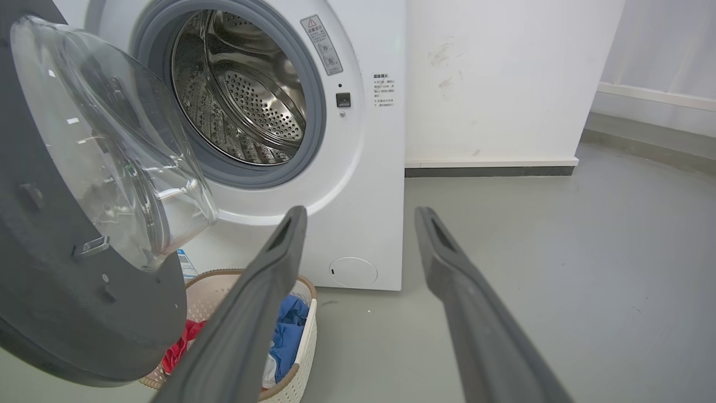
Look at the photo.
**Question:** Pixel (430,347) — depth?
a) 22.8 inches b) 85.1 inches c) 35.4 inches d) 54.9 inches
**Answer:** a

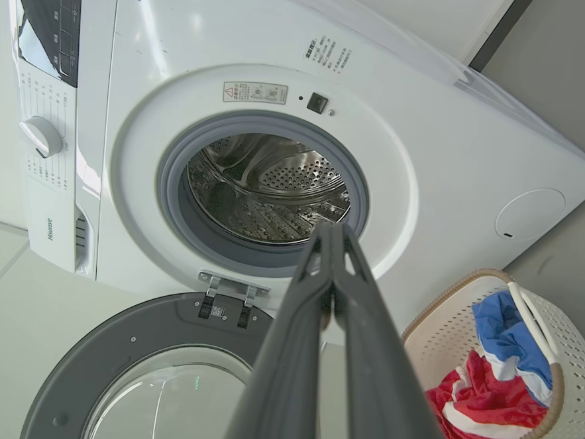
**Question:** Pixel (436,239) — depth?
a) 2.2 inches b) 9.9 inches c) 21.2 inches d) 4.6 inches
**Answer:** c

